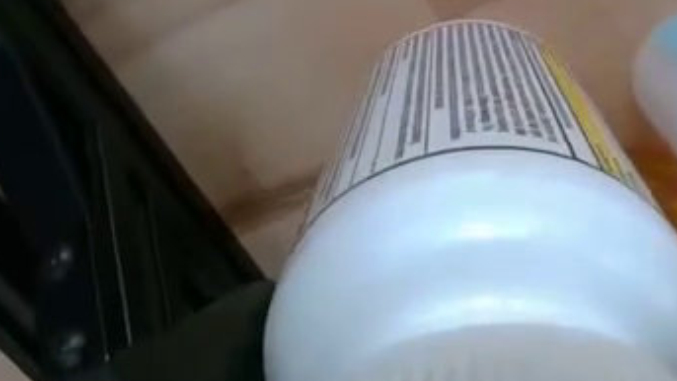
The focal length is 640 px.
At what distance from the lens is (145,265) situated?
15.8 cm

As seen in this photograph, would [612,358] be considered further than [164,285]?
No

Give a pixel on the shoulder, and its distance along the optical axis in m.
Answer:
[492, 306], 0.071 m

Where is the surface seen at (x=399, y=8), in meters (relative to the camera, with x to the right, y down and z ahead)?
(0.016, -0.046, 0.163)

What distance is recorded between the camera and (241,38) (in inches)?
6.80

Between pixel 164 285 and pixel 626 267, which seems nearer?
pixel 626 267

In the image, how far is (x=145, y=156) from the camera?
17.9 centimetres

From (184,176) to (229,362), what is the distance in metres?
0.11

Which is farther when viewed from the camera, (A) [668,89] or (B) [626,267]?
(A) [668,89]

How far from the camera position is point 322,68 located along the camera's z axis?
0.568ft

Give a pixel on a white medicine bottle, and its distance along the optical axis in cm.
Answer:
[478,218], 7.7 cm

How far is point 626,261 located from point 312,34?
4.51 inches

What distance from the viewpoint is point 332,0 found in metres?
0.17

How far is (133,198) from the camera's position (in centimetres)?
16.6

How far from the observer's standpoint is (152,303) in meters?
0.15

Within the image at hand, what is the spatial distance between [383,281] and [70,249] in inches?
3.81

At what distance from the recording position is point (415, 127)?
0.320 feet

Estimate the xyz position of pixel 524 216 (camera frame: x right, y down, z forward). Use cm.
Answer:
(2.3, 0.3, 7.6)

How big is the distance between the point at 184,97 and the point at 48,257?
0.06 m
